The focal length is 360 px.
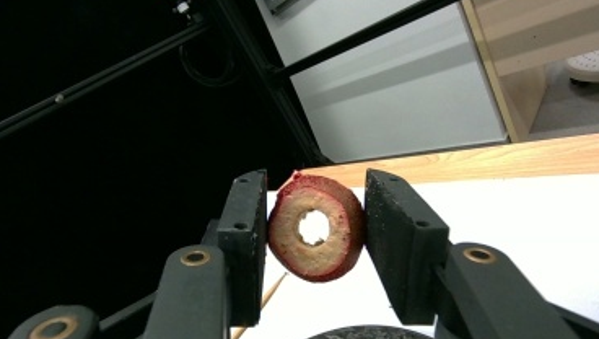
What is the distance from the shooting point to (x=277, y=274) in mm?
395

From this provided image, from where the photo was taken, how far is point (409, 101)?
5.015ft

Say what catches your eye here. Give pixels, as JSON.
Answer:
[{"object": "red-rimmed ring slice", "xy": [316, 235]}]

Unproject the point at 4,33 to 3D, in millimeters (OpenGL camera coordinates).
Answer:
(-885, 408, -1031)

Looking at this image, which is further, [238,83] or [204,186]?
[238,83]

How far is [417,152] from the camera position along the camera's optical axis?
162.2 centimetres

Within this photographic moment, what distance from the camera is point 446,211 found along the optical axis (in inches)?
13.40

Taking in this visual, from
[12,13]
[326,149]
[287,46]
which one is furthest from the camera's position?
[326,149]

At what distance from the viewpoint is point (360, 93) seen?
164.3 centimetres

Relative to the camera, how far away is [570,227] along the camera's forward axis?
25.7cm

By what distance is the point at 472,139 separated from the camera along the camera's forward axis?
1.451 m

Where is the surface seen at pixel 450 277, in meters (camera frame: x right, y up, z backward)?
(0.028, -0.020, -0.065)

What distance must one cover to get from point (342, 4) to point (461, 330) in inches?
61.06

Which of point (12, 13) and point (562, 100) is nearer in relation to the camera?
point (12, 13)

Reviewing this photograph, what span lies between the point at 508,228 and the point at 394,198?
25.2 centimetres

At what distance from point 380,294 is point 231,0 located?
55.13 inches

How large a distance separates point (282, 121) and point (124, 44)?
682 millimetres

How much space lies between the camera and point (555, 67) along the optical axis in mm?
1773
